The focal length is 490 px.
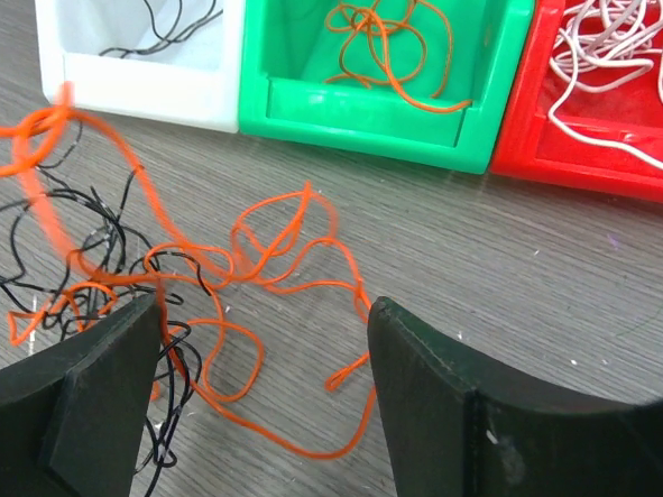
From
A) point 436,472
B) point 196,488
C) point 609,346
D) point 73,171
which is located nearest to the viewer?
point 436,472

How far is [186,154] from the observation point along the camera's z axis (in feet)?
0.89

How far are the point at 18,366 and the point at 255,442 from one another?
12.9 cm

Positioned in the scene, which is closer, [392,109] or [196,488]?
[196,488]

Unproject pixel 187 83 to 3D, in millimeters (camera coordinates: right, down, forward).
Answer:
(-73, -84, 240)

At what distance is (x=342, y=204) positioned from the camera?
0.25 metres

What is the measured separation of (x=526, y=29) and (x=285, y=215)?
131 millimetres

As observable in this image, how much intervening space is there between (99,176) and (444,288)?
198 mm

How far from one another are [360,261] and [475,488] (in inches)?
6.37

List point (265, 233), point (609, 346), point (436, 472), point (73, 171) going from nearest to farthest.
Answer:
point (436, 472), point (609, 346), point (265, 233), point (73, 171)

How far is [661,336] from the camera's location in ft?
0.71

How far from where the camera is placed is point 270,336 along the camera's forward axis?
0.716ft

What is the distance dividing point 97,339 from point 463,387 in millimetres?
74

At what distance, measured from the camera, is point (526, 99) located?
0.21 metres

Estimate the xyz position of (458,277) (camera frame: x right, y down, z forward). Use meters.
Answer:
(0.057, 0.013, 0.230)

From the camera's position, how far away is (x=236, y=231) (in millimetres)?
245

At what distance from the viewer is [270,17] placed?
225 millimetres

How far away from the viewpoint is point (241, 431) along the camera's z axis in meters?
0.20

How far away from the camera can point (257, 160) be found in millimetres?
267

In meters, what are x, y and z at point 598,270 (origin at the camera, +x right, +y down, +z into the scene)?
(0.117, 0.010, 0.230)

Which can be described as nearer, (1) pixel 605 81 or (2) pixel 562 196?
(2) pixel 562 196

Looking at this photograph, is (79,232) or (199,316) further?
(79,232)

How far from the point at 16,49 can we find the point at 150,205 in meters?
0.19
